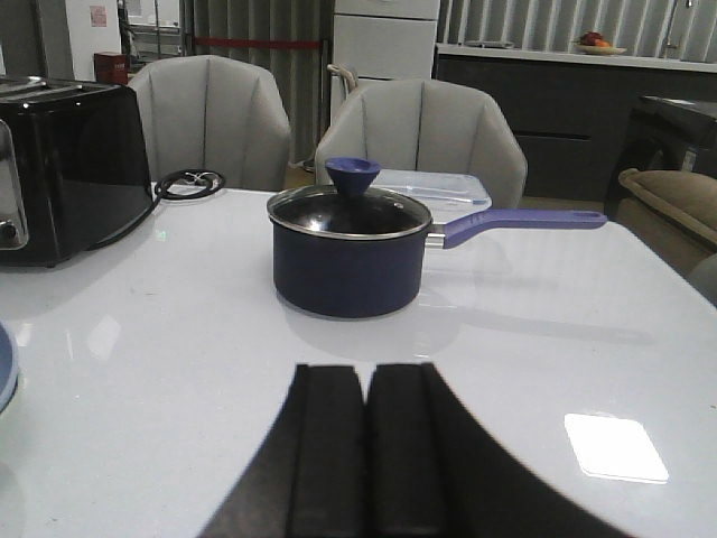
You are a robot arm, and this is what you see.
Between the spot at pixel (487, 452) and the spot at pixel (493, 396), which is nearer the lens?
the spot at pixel (487, 452)
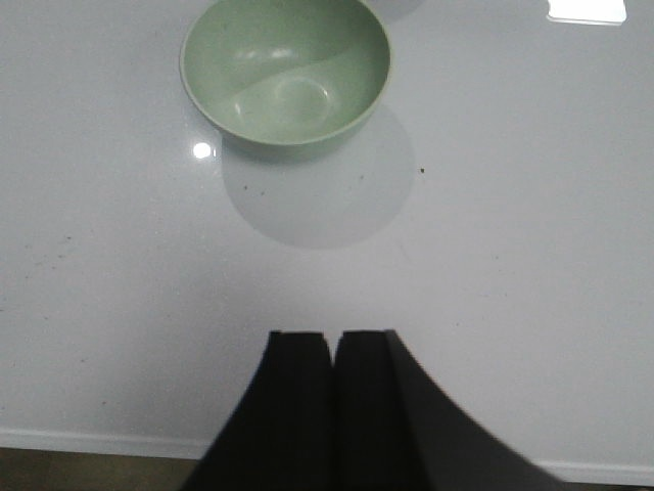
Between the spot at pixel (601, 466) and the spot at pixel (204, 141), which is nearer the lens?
the spot at pixel (601, 466)
